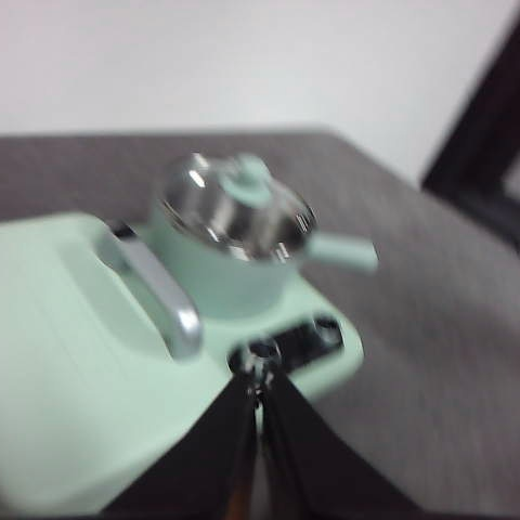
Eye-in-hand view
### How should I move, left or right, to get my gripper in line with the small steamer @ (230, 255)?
Left.

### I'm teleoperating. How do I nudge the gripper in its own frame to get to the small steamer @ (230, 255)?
2.5 centimetres left, 6.7 centimetres down and 27.6 centimetres forward.

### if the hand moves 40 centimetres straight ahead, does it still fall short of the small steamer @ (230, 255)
No.

